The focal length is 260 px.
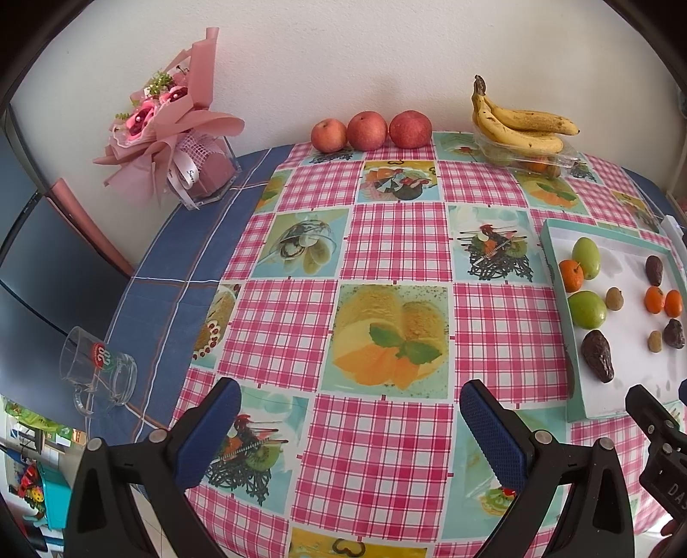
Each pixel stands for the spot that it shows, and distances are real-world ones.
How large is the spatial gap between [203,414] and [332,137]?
47.9cm

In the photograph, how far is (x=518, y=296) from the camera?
0.232 metres

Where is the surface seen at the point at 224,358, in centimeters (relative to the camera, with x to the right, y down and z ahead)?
(-13.8, 6.3, 26.8)

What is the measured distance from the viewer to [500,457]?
0.219ft

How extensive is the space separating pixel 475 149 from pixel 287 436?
51.8 cm

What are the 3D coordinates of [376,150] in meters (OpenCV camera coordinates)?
(0.052, -0.279, 0.424)

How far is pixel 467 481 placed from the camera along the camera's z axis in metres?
0.160

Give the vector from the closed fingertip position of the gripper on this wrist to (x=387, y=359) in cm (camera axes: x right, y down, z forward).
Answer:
(3.6, 1.8, 10.2)

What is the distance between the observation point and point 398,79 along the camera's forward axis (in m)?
0.357

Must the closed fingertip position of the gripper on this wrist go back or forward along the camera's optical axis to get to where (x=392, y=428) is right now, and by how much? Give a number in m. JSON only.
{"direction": "forward", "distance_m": 0.069}

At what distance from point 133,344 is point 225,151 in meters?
0.409

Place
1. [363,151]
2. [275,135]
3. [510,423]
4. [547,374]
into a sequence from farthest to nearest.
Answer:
[275,135], [363,151], [547,374], [510,423]

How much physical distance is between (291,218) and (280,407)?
25.8 centimetres

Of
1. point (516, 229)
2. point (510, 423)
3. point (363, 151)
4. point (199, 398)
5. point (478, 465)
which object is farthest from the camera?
point (363, 151)

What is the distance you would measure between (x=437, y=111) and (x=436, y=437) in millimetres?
539

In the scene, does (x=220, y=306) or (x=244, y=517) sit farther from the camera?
(x=220, y=306)

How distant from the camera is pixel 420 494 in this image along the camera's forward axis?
0.163m

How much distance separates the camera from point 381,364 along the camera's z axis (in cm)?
23.1

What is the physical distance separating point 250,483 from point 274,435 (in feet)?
0.183

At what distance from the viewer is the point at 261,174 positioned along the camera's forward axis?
0.463m

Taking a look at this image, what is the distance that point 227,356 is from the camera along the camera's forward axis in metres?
0.268

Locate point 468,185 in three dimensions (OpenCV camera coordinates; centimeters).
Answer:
(17.1, -16.6, 32.0)

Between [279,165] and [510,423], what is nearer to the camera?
[510,423]

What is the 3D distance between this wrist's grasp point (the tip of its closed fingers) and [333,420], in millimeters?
107

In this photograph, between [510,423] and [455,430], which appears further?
[455,430]

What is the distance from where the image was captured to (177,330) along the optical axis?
0.305 meters

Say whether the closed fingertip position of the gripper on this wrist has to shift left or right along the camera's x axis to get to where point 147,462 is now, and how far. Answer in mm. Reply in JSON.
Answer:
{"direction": "left", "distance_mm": 57}
